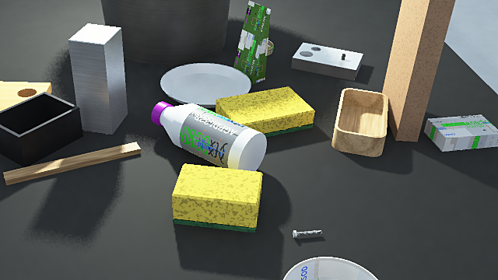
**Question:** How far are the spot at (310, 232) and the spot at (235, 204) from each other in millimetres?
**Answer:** 84 mm

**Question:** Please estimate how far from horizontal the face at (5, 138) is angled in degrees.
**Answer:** 90°

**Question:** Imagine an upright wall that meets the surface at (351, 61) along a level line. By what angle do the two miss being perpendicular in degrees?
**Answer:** 0°

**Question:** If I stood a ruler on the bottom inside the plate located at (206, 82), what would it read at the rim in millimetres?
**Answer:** 11 mm

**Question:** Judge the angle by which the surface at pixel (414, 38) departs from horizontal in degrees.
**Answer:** 90°

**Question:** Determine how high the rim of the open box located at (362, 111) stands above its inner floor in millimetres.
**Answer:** 25 mm

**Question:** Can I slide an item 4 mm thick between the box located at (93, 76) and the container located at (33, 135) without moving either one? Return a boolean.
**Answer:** true

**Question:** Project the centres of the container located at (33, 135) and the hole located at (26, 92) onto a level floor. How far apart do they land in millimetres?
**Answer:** 110 mm

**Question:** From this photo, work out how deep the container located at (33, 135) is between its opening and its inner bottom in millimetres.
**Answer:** 39 mm

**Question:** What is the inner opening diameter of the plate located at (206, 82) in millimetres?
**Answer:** 129 mm

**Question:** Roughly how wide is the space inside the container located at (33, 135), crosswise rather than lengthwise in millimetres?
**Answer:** 57 mm

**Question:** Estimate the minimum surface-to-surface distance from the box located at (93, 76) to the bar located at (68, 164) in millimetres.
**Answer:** 37 mm

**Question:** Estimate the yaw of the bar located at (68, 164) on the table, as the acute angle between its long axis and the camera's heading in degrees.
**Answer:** 59°

